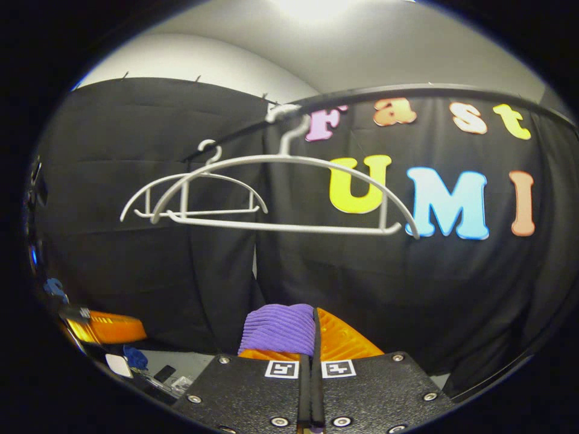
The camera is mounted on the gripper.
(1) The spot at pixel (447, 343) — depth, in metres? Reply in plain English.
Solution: The spot at pixel (447, 343) appears at a camera distance of 0.45 m.
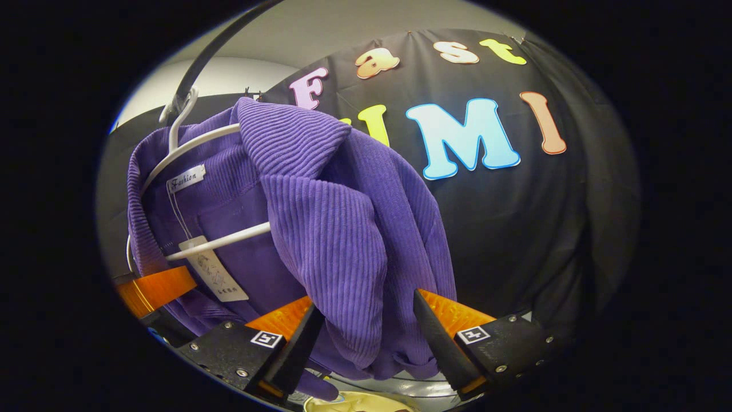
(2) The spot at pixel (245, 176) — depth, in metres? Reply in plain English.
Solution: The spot at pixel (245, 176) appears at a camera distance of 0.12 m.
